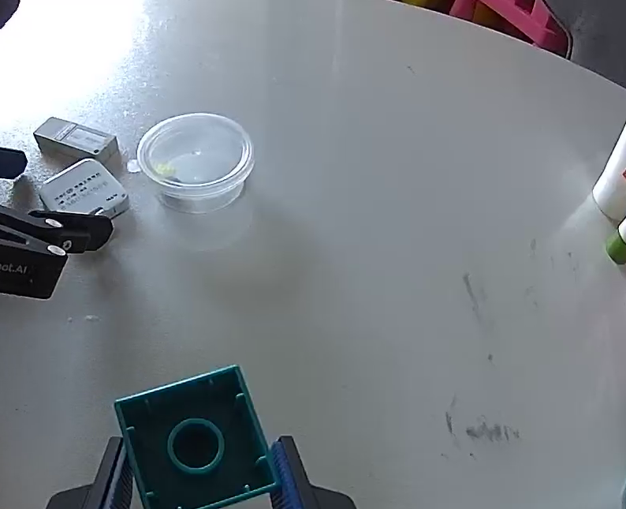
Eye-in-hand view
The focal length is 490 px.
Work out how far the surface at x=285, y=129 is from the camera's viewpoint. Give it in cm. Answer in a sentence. The surface at x=285, y=129 sits 29.6 cm from the camera.
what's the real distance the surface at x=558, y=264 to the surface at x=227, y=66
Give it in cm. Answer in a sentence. The 3D distance between the surface at x=558, y=264 and the surface at x=227, y=66 comes to 25.6 cm.
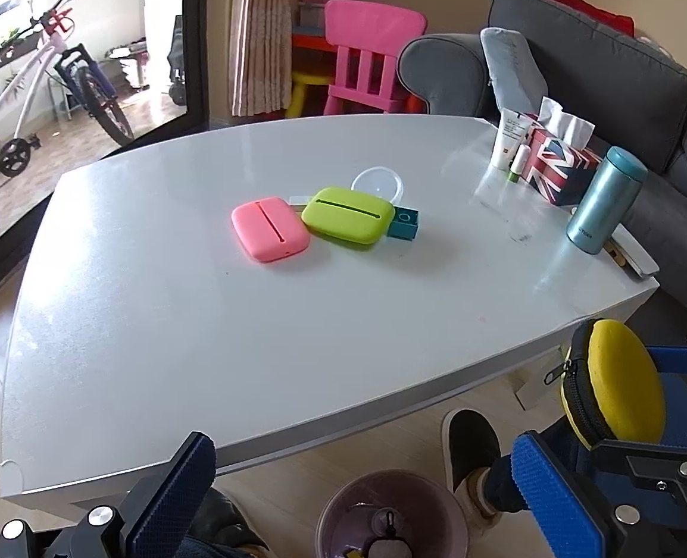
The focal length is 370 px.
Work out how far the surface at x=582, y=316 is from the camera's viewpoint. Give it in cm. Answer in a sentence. The surface at x=582, y=316 sits 36.6 cm from the camera.
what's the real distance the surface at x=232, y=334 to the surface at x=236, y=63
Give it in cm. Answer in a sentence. The 3D distance between the surface at x=232, y=334 and the surface at x=236, y=63 comes to 140.6 cm.
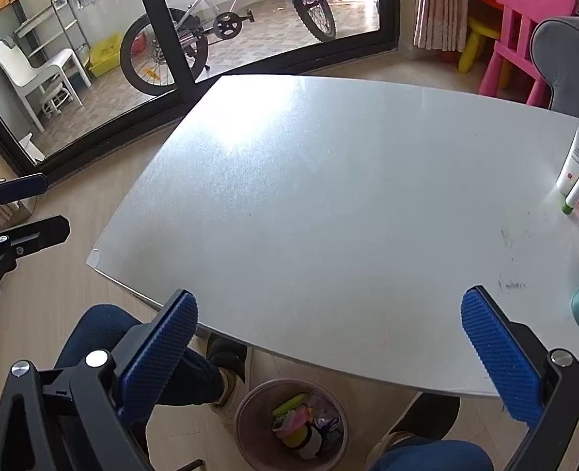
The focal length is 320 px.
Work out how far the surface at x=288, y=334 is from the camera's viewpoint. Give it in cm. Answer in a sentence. The surface at x=288, y=334 sits 35.9 cm from the camera.
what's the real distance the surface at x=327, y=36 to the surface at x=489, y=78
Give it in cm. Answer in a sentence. The 3D distance between the surface at x=327, y=36 and the surface at x=489, y=78 comes to 89.1 cm.
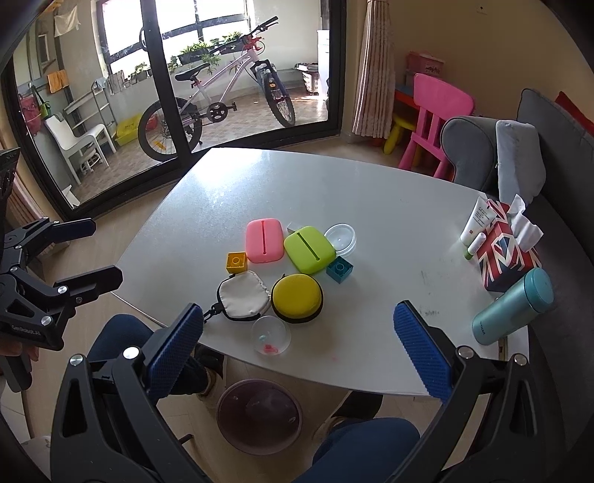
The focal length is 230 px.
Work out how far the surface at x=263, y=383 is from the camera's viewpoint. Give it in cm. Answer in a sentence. The surface at x=263, y=383 sits 48.7 cm from the camera.
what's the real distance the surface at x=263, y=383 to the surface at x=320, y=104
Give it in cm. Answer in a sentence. The 3D distance between the surface at x=263, y=383 and the surface at x=320, y=104 comes to 244.8 cm.
